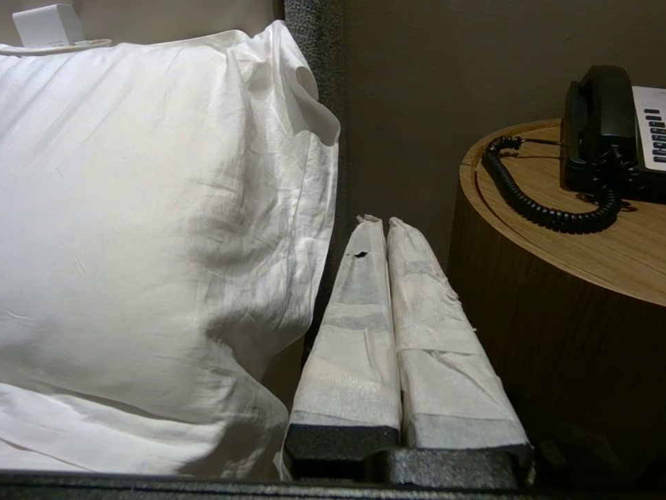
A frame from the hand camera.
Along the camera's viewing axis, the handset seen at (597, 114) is 0.449 meters out.
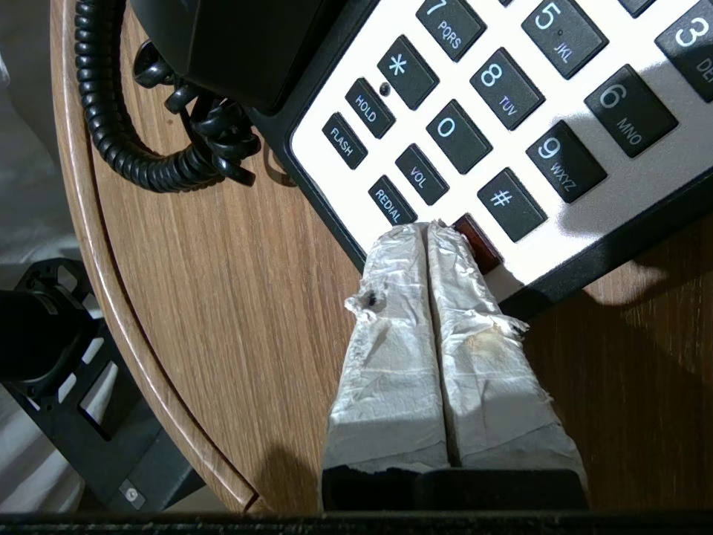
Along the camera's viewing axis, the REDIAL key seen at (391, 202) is 0.132 meters out.
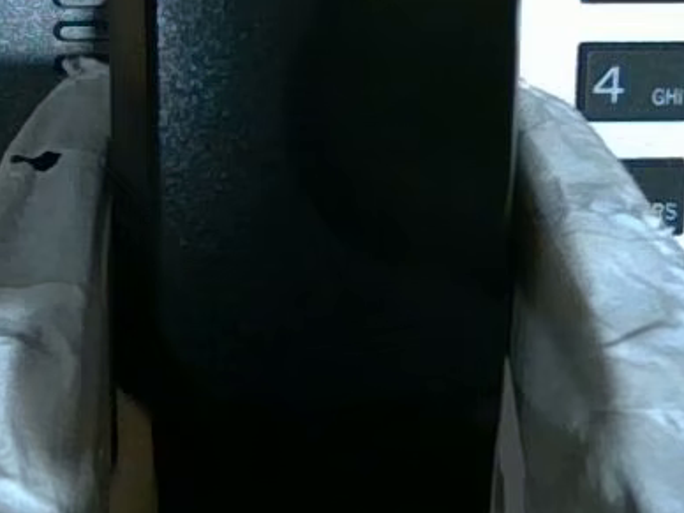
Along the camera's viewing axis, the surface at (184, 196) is 0.110 meters out.
